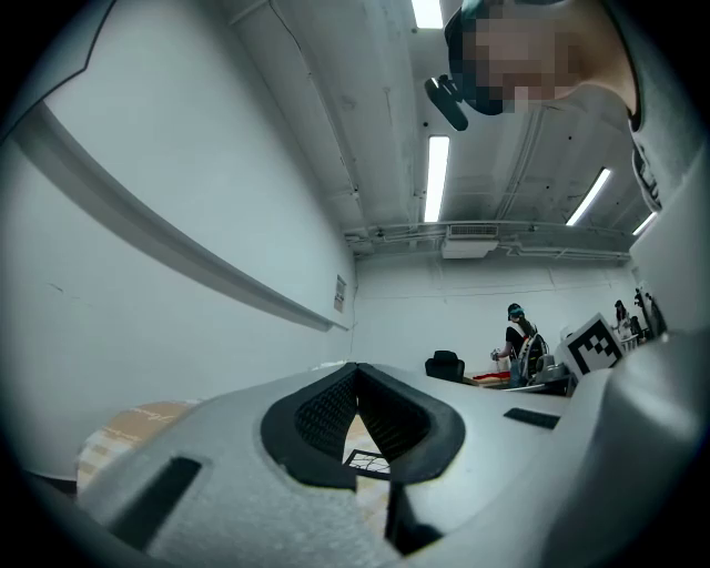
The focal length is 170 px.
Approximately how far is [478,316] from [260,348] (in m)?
3.336

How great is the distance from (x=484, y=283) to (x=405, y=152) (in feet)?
8.890

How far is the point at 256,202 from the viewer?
1.098m

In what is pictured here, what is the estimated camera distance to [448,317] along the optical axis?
108.30 inches

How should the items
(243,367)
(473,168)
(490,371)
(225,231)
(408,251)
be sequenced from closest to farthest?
(225,231)
(243,367)
(473,168)
(490,371)
(408,251)

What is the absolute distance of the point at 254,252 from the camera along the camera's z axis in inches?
43.35

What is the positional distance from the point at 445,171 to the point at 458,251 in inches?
67.24

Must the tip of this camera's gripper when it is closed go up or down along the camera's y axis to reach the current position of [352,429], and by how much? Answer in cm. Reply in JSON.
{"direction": "down", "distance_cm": 56.0}

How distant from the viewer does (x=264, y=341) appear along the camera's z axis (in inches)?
51.47

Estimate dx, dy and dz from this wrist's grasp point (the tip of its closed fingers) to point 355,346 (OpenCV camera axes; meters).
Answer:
(-0.009, 1.137, 2.843)

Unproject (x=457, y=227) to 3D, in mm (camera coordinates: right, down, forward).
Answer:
(1698, -902, 2467)

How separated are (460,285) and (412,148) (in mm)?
2504

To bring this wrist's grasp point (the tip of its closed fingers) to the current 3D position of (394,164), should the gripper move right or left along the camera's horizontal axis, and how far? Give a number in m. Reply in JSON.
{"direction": "right", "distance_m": 0.512}

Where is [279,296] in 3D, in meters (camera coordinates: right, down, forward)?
(-0.682, 0.132, 1.412)

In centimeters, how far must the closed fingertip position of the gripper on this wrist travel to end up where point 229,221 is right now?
120.2

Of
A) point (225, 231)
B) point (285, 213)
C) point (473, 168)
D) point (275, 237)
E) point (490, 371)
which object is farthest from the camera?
point (490, 371)

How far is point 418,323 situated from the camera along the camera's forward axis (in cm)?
285.3

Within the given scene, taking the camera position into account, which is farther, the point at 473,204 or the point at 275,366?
the point at 473,204

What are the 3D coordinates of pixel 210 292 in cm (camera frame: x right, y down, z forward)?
(-94.1, 6.7, 88.4)

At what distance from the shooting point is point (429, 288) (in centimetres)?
303.7

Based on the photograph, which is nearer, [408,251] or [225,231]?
[225,231]

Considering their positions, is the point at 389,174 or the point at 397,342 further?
the point at 397,342

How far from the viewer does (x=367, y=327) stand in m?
3.048

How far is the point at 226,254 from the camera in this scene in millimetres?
880

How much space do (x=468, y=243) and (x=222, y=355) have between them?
11.419 feet

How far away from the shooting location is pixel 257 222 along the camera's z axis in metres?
1.121

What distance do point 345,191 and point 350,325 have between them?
225.3cm
